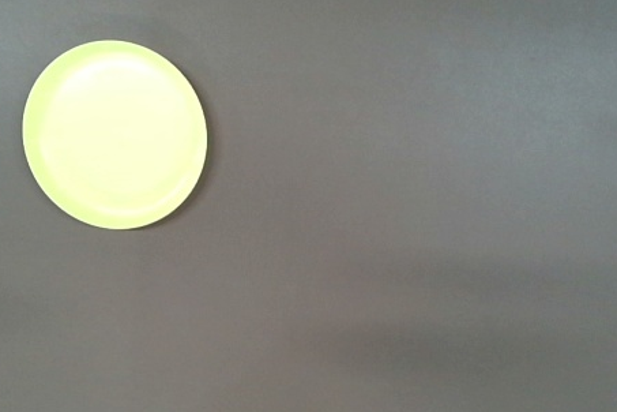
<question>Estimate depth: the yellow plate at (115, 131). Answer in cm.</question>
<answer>roughly 53.9cm</answer>
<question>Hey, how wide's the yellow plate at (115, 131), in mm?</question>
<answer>roughly 184mm</answer>
